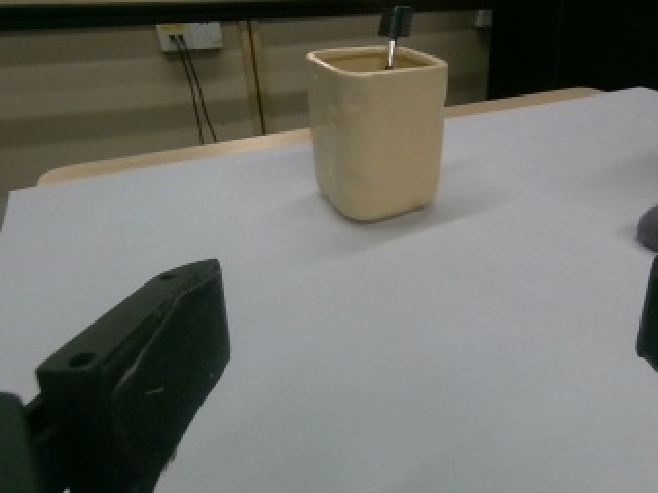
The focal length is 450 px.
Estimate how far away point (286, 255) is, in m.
0.300
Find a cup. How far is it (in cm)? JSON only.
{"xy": [375, 103], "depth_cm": 27.9}
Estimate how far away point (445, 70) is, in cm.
29.7
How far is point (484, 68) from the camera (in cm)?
188.8
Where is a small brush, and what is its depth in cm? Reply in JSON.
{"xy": [395, 23], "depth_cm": 33.9}
